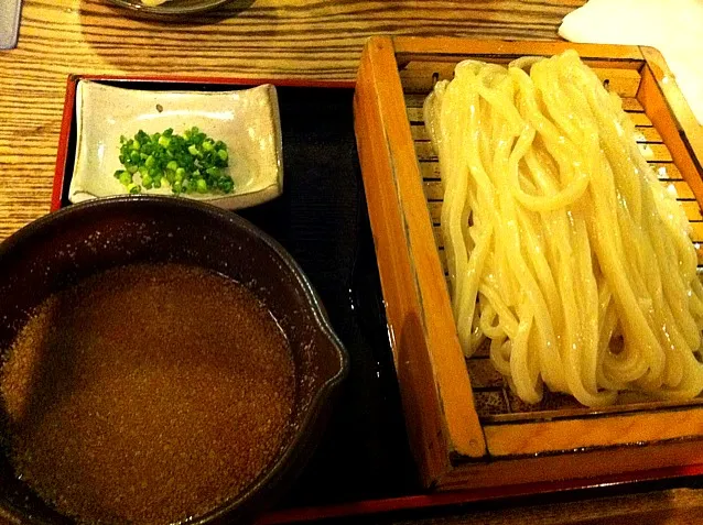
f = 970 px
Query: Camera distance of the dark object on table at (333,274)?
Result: Approximately 52.2 cm
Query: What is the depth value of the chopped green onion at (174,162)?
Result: Approximately 51.8 cm
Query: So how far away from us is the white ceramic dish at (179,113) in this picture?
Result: Approximately 55.5 cm
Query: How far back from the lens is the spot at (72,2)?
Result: Approximately 61.1 cm
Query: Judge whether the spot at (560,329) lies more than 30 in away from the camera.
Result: No
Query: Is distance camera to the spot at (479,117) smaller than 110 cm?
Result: Yes
